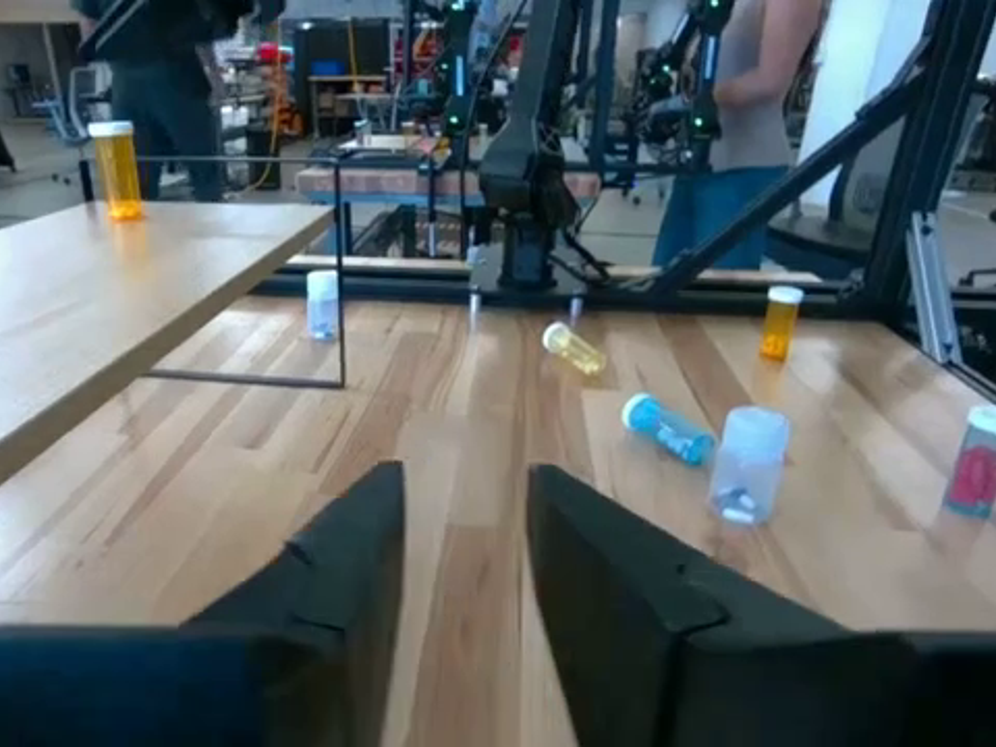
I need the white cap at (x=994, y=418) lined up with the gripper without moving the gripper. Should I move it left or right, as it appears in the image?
left

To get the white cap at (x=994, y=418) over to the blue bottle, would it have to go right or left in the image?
left

